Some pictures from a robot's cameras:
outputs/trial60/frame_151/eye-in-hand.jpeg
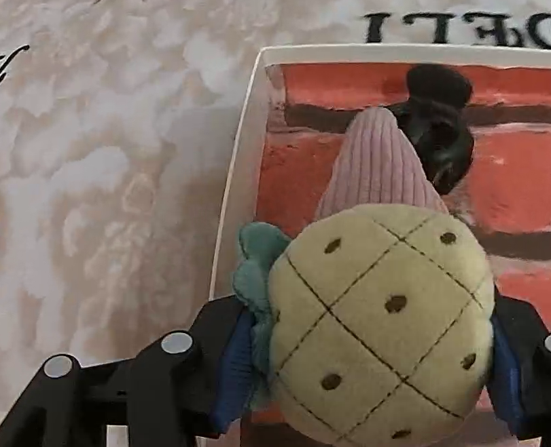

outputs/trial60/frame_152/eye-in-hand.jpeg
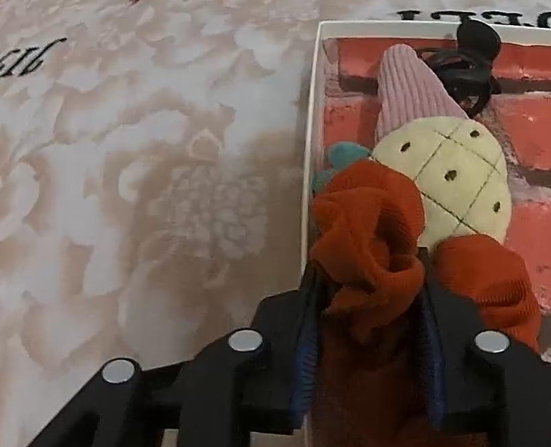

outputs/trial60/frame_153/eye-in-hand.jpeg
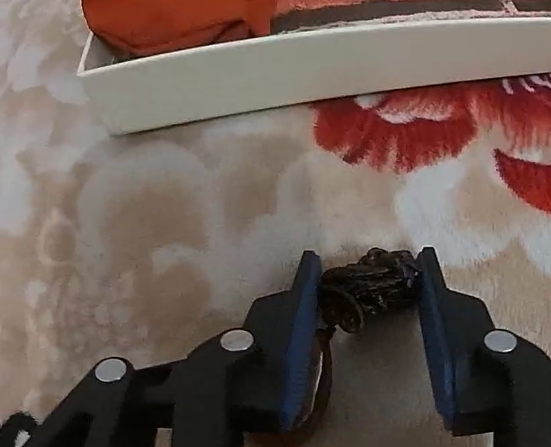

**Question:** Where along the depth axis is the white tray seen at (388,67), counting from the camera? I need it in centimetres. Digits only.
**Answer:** 14.6

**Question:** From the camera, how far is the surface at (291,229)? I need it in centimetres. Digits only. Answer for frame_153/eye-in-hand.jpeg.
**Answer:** 13.8

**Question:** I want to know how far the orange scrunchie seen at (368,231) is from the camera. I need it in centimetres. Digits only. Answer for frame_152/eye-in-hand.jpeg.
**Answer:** 9.7

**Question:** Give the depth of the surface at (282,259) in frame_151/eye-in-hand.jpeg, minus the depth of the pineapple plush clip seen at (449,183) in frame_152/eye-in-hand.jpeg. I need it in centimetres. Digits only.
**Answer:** -3.1

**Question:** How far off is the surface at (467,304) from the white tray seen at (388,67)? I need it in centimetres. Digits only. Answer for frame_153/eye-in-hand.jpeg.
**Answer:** 9.7

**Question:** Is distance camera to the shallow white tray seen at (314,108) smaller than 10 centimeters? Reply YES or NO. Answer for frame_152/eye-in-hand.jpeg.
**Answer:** NO

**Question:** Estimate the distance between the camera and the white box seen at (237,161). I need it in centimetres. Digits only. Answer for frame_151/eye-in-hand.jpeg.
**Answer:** 17.4

